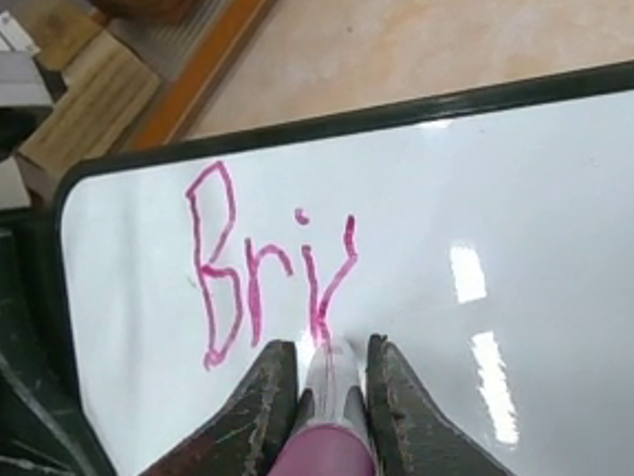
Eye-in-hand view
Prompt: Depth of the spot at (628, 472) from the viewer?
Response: roughly 6.8 inches

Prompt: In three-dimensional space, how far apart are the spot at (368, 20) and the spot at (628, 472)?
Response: roughly 16.3 inches

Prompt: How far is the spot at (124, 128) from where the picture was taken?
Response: roughly 23.4 inches

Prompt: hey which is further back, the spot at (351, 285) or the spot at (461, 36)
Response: the spot at (461, 36)

